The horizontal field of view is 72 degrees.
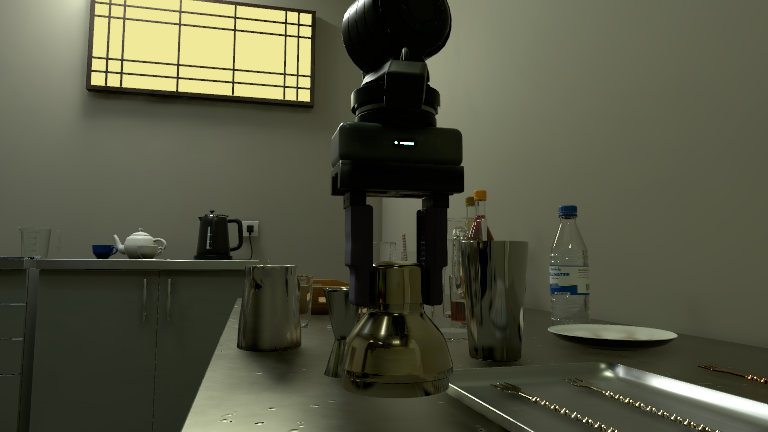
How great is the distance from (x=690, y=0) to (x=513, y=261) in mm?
623

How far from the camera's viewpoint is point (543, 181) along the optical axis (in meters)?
1.35

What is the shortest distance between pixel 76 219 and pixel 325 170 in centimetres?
128.3

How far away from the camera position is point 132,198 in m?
2.75

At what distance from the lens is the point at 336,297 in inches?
21.33

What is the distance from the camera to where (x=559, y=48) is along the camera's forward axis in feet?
4.26

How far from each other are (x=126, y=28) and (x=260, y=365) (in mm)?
2715

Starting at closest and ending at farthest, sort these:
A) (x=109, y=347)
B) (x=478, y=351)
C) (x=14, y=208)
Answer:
(x=478, y=351) < (x=109, y=347) < (x=14, y=208)

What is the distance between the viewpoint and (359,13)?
0.40 meters

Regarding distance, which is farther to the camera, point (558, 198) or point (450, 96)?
point (450, 96)

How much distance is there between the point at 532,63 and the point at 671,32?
49.8cm

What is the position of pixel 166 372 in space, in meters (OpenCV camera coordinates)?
(-0.900, 0.647, 2.208)

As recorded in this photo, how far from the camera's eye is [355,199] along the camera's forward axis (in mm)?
389

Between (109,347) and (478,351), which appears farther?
(109,347)

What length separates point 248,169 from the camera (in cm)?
289.5

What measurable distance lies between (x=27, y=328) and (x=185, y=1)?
69.96 inches

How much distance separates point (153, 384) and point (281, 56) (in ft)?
5.83

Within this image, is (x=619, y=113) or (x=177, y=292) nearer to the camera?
(x=619, y=113)

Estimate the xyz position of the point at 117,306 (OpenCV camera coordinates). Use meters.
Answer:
(-1.091, 0.370, 2.185)

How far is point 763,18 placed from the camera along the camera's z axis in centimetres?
77.3

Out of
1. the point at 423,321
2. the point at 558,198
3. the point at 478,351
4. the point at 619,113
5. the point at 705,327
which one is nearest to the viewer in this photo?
the point at 423,321

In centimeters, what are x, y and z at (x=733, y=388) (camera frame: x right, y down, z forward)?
(32.8, 16.2, 50.0)

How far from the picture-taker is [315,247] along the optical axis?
9.665 feet
